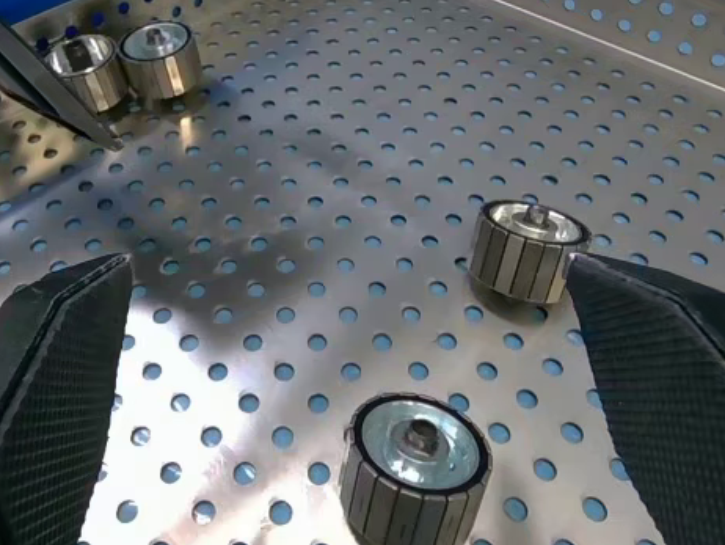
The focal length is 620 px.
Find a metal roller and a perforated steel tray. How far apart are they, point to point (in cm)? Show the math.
Metal roller: pixel (524, 241), depth ≈ 18.9 cm
Perforated steel tray: pixel (454, 60), depth ≈ 30.9 cm
Difference in the image plane ≈ 8.6 cm
Depth difference = 30.9 - 18.9 = 12.0 cm
Distance = √(difference in the image plane² + depth difference²) = √(8.6² + 12.0²) = 14.8 cm
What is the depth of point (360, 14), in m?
0.343
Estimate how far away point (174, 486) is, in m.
0.173
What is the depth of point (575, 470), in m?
0.169
